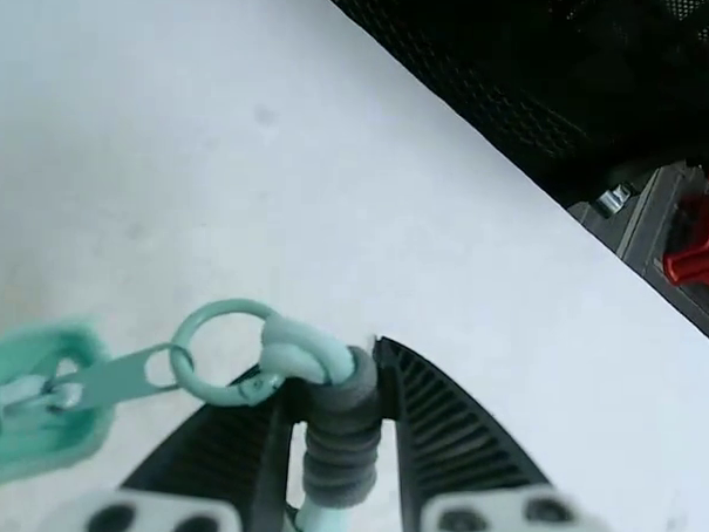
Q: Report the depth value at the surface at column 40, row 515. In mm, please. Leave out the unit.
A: 249
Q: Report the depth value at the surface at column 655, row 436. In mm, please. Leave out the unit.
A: 387
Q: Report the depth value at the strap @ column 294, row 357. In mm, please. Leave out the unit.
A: 109
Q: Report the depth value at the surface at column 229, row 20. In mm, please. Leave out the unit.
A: 357
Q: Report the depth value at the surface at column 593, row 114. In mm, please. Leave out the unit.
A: 480
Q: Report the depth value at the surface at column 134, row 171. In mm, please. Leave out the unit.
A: 309
